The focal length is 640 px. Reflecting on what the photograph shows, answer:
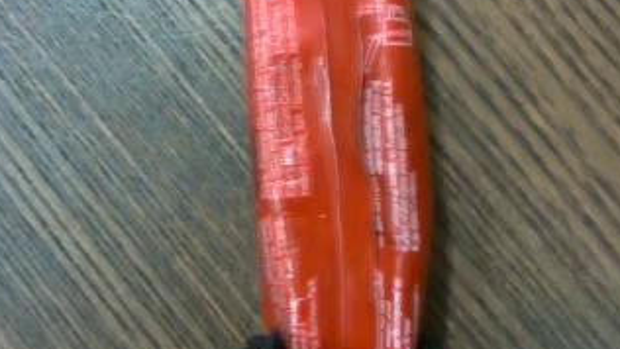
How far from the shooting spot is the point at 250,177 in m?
0.103

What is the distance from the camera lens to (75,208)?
0.106 m

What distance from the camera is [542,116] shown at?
0.328 feet

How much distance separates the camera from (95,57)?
106mm

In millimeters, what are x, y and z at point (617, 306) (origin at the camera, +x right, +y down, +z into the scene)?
(48, 21, 99)

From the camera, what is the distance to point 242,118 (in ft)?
0.341

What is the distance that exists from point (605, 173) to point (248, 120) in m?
0.058

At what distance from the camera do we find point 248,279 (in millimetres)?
103

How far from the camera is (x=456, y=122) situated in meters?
0.101

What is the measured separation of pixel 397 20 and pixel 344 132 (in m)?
0.018

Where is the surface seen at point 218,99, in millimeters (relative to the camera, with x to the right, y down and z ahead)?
(-15, -12, 104)

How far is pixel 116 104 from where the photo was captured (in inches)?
4.15

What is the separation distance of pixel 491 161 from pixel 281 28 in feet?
0.131

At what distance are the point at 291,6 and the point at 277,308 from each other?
0.137 feet

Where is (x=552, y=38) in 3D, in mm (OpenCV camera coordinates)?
(39, -22, 100)

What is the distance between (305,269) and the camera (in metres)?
0.087
